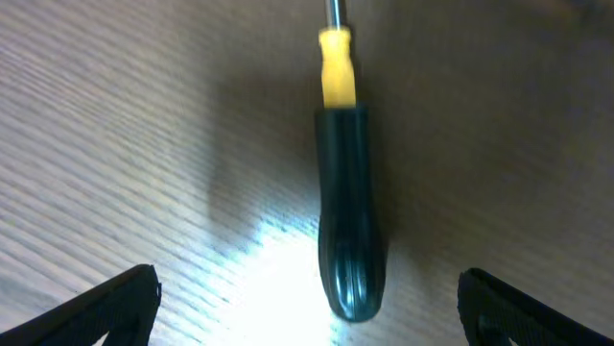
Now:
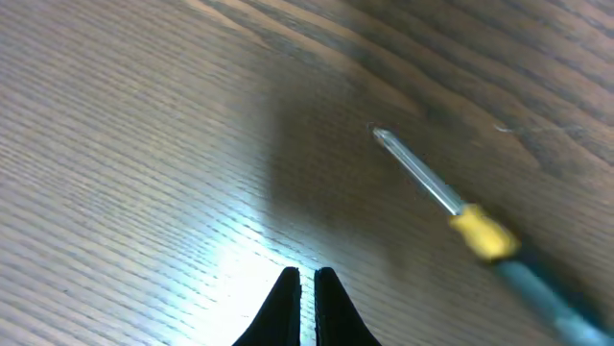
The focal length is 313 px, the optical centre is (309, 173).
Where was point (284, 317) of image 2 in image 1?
on the gripper
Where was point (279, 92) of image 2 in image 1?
out of view
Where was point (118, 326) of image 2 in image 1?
[172, 278]
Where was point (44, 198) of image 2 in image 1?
[84, 129]
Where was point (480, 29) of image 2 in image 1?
out of view
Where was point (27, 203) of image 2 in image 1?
[66, 135]
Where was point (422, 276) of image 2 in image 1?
[545, 238]
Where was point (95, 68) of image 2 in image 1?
out of view
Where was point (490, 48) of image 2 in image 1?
out of view
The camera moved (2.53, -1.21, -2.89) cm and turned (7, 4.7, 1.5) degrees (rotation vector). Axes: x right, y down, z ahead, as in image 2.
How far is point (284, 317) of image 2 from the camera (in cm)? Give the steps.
Match in image 1: it moves with the camera, so can't triangulate
Depth by eye ≈ 6.4 cm
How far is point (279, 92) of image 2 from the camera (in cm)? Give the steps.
Match in image 1: out of view, so can't triangulate
Depth by eye ≈ 14.1 cm
